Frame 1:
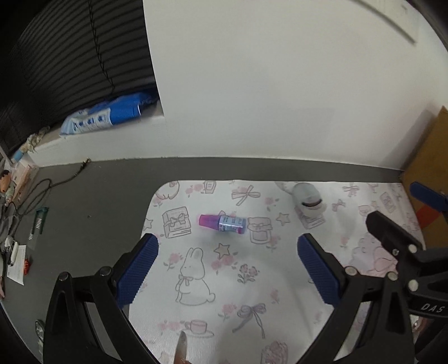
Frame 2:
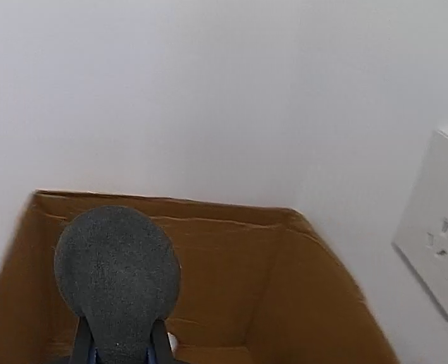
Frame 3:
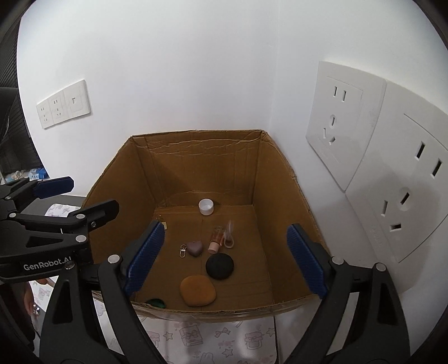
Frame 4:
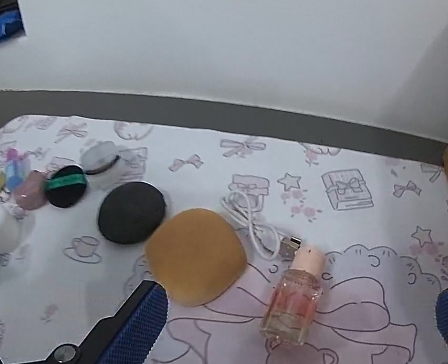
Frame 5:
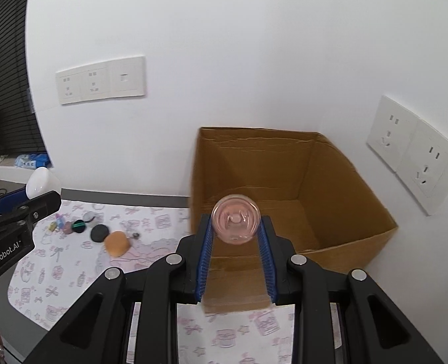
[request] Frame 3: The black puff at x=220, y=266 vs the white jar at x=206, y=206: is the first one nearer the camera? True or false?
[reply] true
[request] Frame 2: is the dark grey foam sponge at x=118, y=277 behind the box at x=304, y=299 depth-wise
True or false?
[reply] false
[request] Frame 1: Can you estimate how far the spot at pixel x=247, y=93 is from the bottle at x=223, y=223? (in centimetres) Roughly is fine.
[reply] 17 centimetres
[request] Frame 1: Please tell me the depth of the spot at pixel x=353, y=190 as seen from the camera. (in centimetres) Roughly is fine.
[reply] Maybe 24 centimetres.
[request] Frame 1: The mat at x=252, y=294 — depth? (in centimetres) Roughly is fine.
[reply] The depth is 16 centimetres.
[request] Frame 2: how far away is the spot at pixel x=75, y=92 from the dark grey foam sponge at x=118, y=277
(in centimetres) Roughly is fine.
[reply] 28 centimetres
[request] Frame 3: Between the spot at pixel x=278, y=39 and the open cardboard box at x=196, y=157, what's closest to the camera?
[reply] The nearer one is the spot at pixel x=278, y=39.
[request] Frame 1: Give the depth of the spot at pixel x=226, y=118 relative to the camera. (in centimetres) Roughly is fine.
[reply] I'd say 23 centimetres.
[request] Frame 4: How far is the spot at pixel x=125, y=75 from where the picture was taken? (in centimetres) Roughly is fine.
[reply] Roughly 35 centimetres.
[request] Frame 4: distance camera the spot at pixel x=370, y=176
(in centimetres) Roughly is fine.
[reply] It's 26 centimetres away.
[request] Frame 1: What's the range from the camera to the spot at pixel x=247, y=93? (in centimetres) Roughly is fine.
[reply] Estimated at 20 centimetres.
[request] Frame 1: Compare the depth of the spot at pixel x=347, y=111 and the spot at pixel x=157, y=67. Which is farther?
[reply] The spot at pixel x=347, y=111 sits farther back.
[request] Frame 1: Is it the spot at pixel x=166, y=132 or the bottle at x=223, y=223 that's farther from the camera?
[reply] The spot at pixel x=166, y=132.
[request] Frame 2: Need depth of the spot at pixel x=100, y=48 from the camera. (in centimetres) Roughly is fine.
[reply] It's about 33 centimetres away.
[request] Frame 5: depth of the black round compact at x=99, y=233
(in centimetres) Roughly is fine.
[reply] 43 centimetres from the camera.
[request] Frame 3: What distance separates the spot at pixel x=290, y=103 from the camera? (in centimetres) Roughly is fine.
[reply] 22 centimetres.
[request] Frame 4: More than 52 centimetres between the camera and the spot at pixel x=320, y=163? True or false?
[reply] false
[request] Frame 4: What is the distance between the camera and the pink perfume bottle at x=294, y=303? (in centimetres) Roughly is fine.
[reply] Close to 17 centimetres.
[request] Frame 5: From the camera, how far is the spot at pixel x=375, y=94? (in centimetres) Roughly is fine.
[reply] Looks like 24 centimetres.
